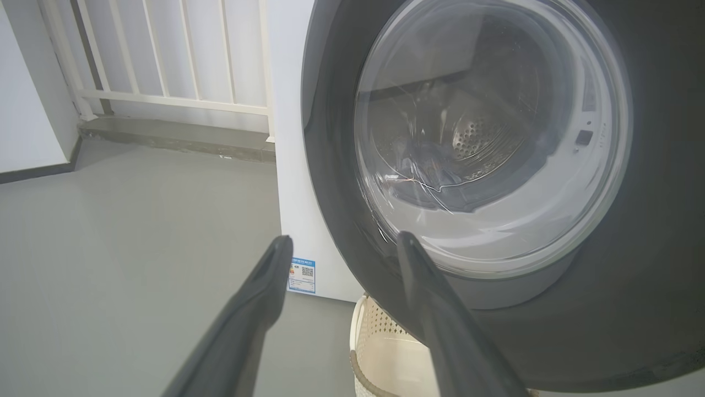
Give the depth of pixel (176, 71) relative to the camera.
Answer: 1.032 m
Estimate how far from the lens pixel (186, 101) is.
Answer: 1.090 m
the depth at pixel (111, 14)?
Answer: 0.925 m
Of pixel (168, 160) and pixel (624, 46), which sits deeper in the scene?
Answer: pixel (168, 160)
How much greater is the camera distance to pixel (246, 81) than to pixel (293, 295)?
Answer: 0.367 m
what's the real distance pixel (624, 46) to pixel (293, 295)
Answer: 0.729 m
